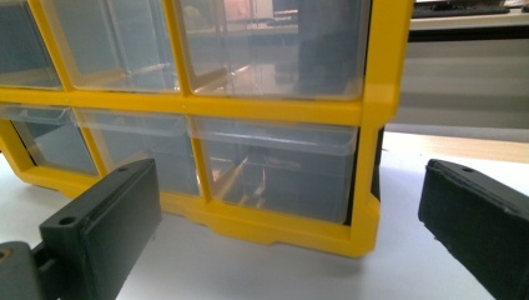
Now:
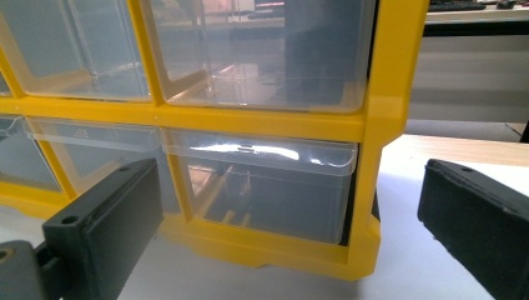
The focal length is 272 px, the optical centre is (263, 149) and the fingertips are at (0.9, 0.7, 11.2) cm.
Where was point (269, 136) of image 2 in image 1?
[281, 122]
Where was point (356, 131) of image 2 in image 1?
[355, 116]
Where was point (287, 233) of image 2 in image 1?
[297, 213]
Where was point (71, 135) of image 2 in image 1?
[110, 123]
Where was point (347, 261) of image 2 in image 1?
[350, 238]
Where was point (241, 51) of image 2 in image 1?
[258, 54]
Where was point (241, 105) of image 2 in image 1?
[257, 95]
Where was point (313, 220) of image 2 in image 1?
[320, 201]
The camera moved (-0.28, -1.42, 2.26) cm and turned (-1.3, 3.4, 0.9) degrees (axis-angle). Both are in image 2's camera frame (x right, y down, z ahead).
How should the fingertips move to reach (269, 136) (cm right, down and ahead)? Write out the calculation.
Same point in image 1: (281, 122)
Lens distortion: small
With the camera's turn undone = (281, 122) rotated by (1.3, -3.4, -0.9) degrees = (264, 116)
Disparity in y = 116 − 136 = -20 px
Pixels from centre = 116 − 149 = -33 px
Depth = (focal length × move down − pixels from centre × move ahead) / disparity = (272 × (-1.42) − (-33) × 2.26) / (-20) = (-386.24 − (-74.58)) / (-20) = -311.66 / (-20) = 15.6 cm
Right of the camera = (x − centre x) × depth / focal length = (269 − 263) × 15.6 / 272 = 0.3 cm
Down from the camera = (y − centre y) × depth / focal length = (136 − 149) × 15.6 / 272 = -0.7 cm
From the fingertips = (right, down, depth) − fingertips = (0.3, -0.7, 15.6) − (0.9, 0.7, 11.2) = (-0.6, -1.4, 4.4) cm
If I closed now, would that point be between the fingertips? no
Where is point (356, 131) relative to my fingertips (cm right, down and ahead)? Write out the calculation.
Same point in image 1: (355, 116)
Lens distortion: small
With the camera's turn undone = (355, 116) rotated by (1.3, -3.4, -0.9) degrees = (337, 109)
Disparity in y = 109 − 131 = -22 px
Pixels from centre = 109 − 149 = -40 px
Depth = (focal length × move down − pixels from centre × move ahead) / disparity = (272 × (-1.42) − (-40) × 2.26) / (-22) = (-386.24 − (-90.4)) / (-22) = -295.84 / (-22) = 13.4 cm
Right of the camera = (x − centre x) × depth / focal length = (356 − 263) × 13.4 / 272 = 4.6 cm
Down from the camera = (y − centre y) × depth / focal length = (131 − 149) × 13.4 / 272 = -0.9 cm
From the fingertips = (right, down, depth) − fingertips = (4.6, -0.9, 13.4) − (0.9, 0.7, 11.2) = (3.7, -1.6, 2.2) cm
If I closed now, would that point be between the fingertips? no
